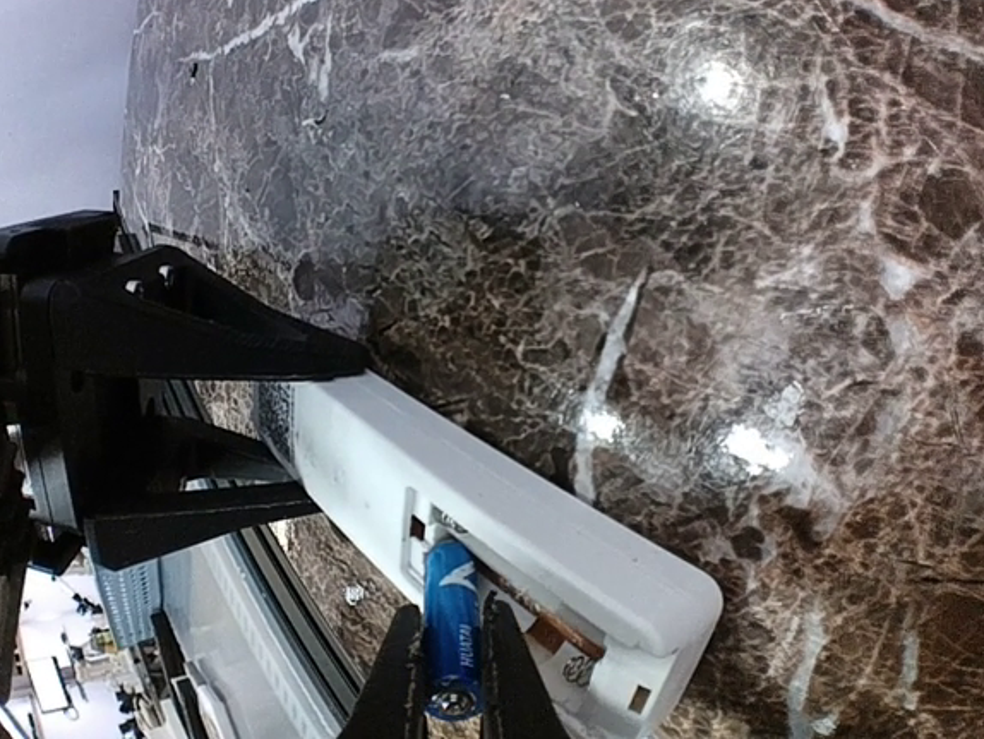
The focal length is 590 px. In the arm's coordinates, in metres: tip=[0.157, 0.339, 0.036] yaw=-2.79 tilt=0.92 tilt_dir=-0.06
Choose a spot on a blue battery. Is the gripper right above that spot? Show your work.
Blue battery: at (453, 618)
Going straight down, the gripper lands at: (452, 626)
Error right in the picture ~ 0.001 m
Error up in the picture ~ 0.004 m
Picture right, in the arm's axes = (cos(yaw), sin(yaw)) = (cos(-2.79), sin(-2.79)) = (-0.939, -0.344)
Picture up, in the arm's axes = (-sin(yaw), cos(yaw)) = (0.344, -0.939)
Move = error right * picture right + error up * picture up = 0.001 * (-0.939, -0.344) + 0.004 * (0.344, -0.939) = (0.000, -0.004) m
Target = tip + move = (0.157, 0.339) + (0.000, -0.004) = (0.157, 0.335) m
Length of the move = sqrt(0.000**2 + (-0.004)**2) = 0.004 m
Lined up (within 0.02 m)? 0.004 < 0.02, so yes
